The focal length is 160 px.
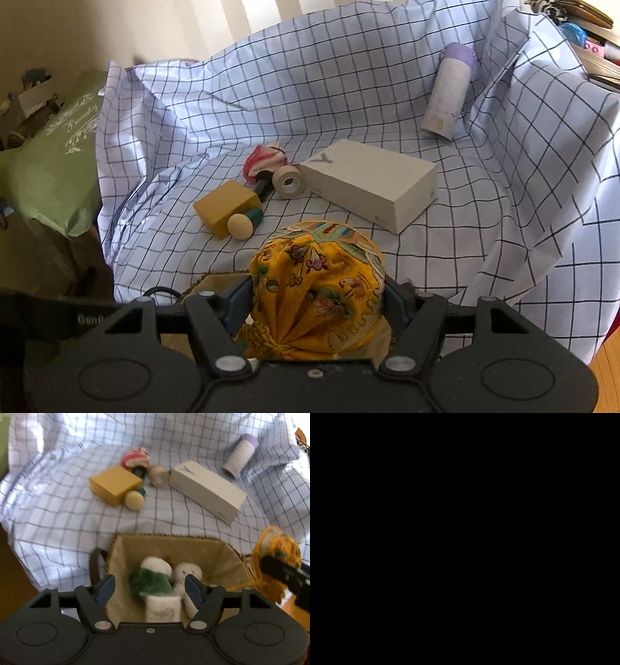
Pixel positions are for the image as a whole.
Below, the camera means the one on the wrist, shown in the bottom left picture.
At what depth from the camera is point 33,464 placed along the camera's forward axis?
0.30 metres

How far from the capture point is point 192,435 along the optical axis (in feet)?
1.57

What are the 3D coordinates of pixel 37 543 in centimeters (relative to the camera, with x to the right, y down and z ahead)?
(-22.5, 0.7, 25.3)

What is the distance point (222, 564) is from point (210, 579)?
44mm

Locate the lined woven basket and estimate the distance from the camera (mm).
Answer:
(223,554), 300 mm

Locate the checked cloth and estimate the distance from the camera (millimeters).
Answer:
[63, 503], 303 millimeters

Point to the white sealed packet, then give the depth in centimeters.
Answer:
[163,608], 21.1 centimeters

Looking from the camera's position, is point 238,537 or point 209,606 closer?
point 209,606

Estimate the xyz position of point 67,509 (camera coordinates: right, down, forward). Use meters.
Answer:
(-0.179, -0.060, 0.296)

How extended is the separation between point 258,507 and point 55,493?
0.55 meters

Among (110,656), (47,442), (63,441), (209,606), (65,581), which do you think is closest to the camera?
(110,656)

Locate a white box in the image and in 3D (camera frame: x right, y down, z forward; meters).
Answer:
(208, 496), at (0.119, -0.094, 0.337)

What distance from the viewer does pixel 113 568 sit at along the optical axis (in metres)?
0.22

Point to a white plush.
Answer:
(190, 572)

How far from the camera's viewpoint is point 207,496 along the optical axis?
33.9 centimetres

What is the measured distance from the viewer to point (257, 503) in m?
0.43

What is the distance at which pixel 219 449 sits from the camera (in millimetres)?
494

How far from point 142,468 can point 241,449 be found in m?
0.36

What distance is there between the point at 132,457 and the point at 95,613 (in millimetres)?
398

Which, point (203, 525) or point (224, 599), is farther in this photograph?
point (203, 525)

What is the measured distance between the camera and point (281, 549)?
0.12 meters

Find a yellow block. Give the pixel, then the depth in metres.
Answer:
[115,485], 0.310 metres

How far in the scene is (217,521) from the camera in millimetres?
344
